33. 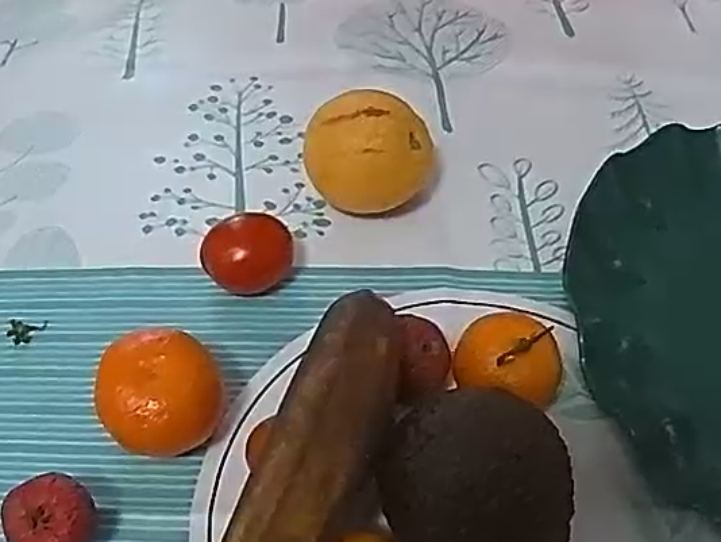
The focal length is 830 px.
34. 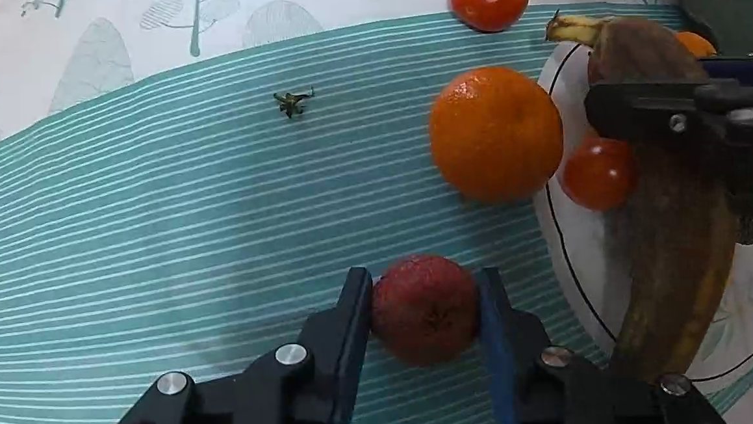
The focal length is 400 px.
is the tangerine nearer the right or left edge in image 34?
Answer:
right
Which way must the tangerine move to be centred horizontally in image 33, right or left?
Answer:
left
